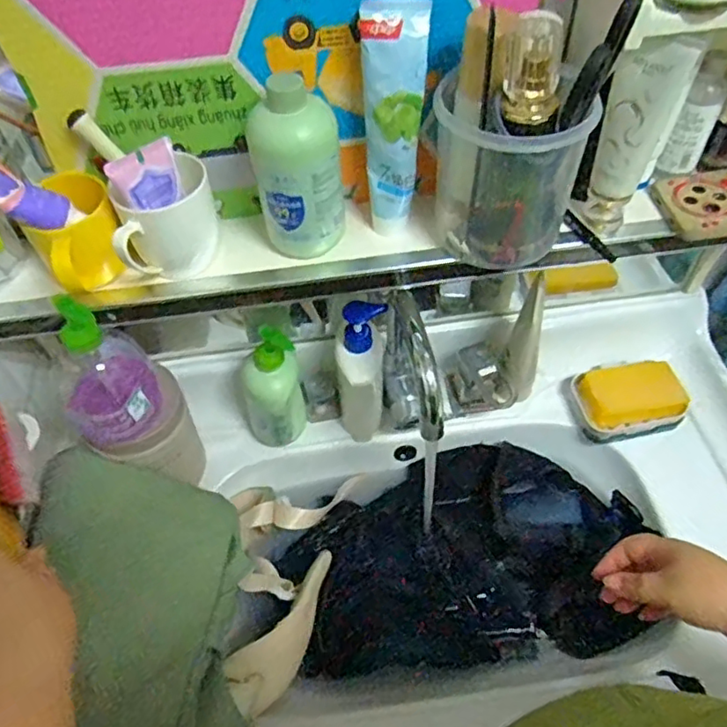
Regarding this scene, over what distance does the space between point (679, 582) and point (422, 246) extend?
1.156 ft

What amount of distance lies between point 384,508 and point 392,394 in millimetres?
147

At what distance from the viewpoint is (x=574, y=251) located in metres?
0.552

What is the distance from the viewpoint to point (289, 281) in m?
0.575

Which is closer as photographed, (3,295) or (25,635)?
(25,635)

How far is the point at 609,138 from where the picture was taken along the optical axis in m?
0.497

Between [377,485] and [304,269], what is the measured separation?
32.6 cm

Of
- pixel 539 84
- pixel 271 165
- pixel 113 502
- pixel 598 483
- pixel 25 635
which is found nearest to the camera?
pixel 25 635

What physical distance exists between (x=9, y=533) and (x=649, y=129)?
0.565 metres

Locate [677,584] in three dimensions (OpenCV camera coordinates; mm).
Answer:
(251, 177, 486)

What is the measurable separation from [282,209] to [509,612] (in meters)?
0.502

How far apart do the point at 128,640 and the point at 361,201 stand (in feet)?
1.467

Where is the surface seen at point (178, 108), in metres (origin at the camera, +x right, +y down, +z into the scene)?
(-0.149, -0.205, 0.488)

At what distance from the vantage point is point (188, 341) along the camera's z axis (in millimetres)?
839

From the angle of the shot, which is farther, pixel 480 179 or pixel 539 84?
pixel 480 179

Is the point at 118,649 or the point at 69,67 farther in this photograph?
the point at 118,649

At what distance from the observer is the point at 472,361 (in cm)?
71.7

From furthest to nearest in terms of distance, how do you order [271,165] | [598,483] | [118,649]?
1. [598,483]
2. [118,649]
3. [271,165]

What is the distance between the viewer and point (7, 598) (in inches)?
14.77

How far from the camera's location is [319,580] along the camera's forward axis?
2.247 feet

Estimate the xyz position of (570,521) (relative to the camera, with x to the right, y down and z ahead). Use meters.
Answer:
(0.249, 0.190, 0.730)

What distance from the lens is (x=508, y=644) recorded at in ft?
2.195

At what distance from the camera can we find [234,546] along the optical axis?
623 mm
